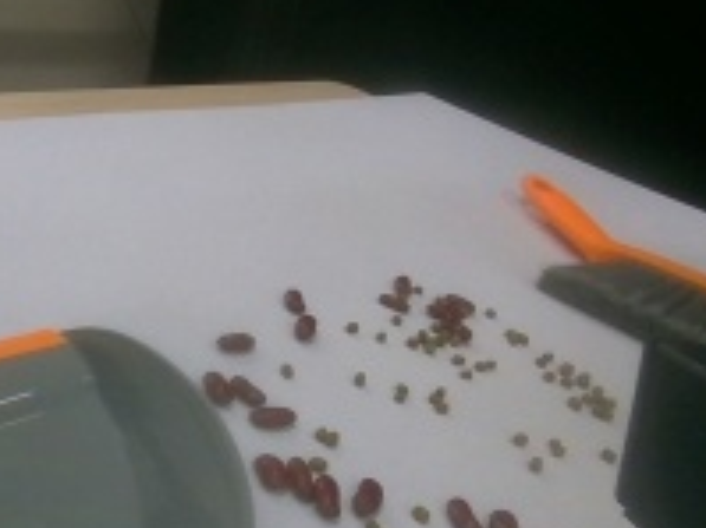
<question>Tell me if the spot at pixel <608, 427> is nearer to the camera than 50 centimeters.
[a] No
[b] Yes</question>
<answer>[b]</answer>
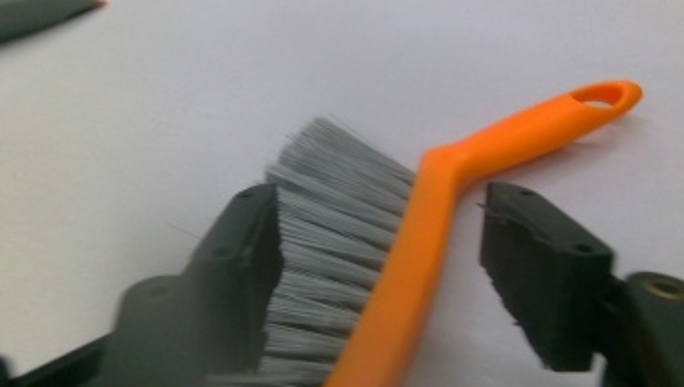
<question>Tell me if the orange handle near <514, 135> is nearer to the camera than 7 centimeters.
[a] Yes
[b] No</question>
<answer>[b]</answer>
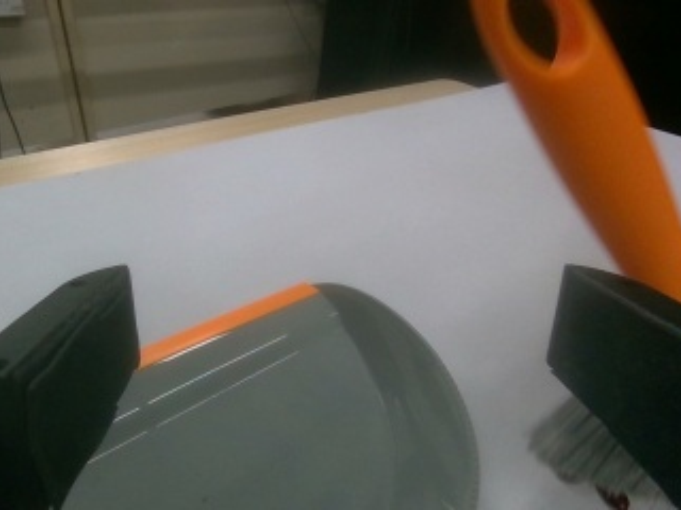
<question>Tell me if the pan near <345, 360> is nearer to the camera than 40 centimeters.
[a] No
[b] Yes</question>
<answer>[b]</answer>
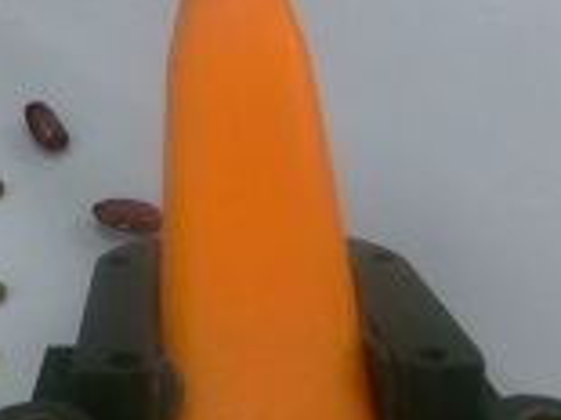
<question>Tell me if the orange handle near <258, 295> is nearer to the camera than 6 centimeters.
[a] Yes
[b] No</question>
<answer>[b]</answer>
